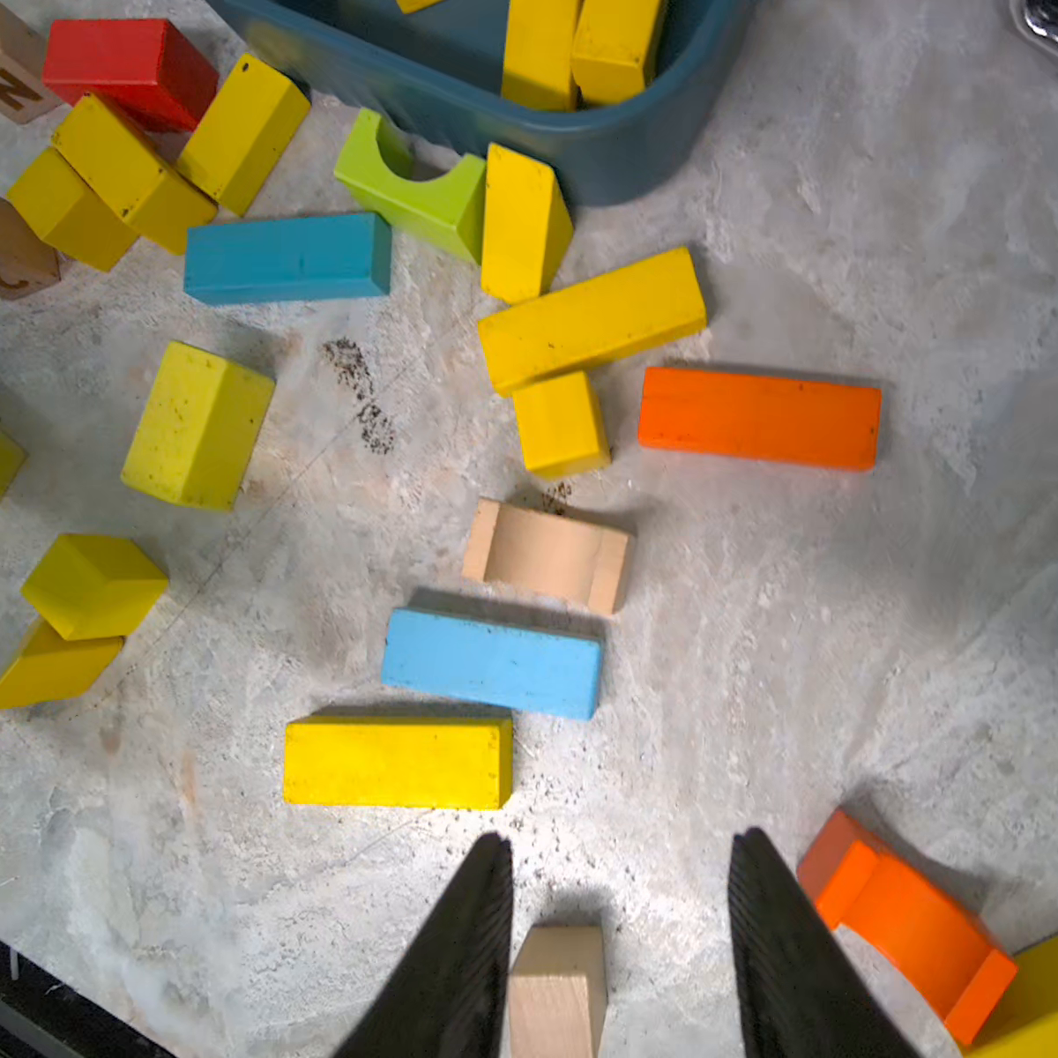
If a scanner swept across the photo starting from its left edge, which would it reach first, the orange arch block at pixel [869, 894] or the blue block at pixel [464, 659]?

The blue block.

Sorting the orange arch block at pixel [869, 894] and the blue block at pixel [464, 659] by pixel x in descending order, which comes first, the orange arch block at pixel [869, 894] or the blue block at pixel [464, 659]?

The orange arch block.

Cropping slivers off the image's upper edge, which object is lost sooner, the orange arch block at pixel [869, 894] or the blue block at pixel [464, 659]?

The blue block.

